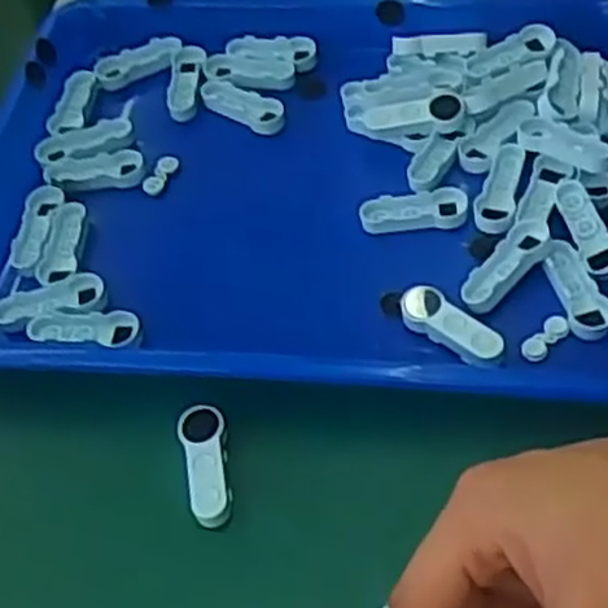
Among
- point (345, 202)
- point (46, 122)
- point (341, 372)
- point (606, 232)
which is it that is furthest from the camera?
point (46, 122)

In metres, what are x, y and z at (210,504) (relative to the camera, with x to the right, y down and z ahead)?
(-0.036, 0.078, 0.373)

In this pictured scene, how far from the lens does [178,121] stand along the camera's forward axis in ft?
1.649

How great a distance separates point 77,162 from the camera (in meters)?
0.487

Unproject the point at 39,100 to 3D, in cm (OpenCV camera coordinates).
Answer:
(-13.6, -10.5, 50.6)

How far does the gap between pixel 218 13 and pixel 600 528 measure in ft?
1.228

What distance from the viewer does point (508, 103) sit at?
467mm

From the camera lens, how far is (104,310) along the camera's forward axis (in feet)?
1.424

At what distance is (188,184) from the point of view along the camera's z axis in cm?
47.9

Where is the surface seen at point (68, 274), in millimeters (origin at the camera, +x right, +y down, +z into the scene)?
(-108, -14, 448)

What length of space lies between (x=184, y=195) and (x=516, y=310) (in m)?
0.174

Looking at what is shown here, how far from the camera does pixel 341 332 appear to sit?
16.60 inches

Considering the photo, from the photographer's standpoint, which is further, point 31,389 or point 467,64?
point 467,64

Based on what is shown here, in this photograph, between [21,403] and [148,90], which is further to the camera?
[148,90]

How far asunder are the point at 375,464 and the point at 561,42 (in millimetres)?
243

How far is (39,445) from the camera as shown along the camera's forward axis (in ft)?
1.383

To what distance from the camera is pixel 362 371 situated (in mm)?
376

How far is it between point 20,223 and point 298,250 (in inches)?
5.27

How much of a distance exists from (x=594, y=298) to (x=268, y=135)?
0.617 feet

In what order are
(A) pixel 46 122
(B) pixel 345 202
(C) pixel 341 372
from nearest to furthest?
(C) pixel 341 372, (B) pixel 345 202, (A) pixel 46 122

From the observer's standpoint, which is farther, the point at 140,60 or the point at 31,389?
the point at 140,60

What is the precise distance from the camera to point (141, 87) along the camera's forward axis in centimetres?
52.8
